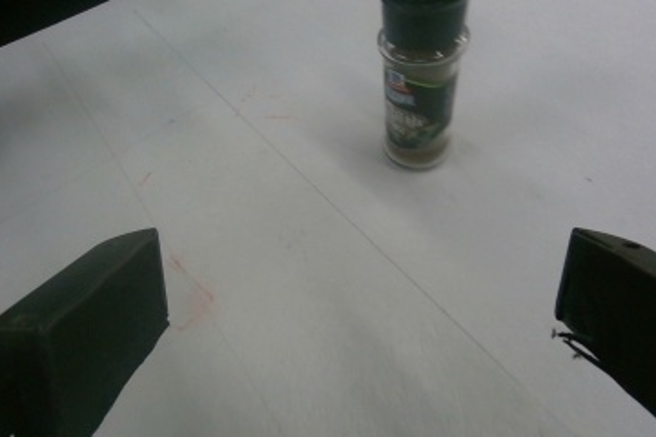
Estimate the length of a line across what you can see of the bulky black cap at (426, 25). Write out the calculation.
Physical span ≈ 3.5 cm
Edge pixels: (383, 25), (463, 25)
Apparent span = 463 - 383 = 80 px
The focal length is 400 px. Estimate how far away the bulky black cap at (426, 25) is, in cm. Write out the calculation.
Depth = focal length · physical span / apparent span = 400 · 3.5 / 80 = 17.5 cm
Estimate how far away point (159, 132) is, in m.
0.299
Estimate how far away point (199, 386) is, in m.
0.189
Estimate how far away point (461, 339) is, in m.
0.183
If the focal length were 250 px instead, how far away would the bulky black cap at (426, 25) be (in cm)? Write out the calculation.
Depth = focal length · physical span / apparent span = 250 · 3.5 / 80 = 10.9 cm
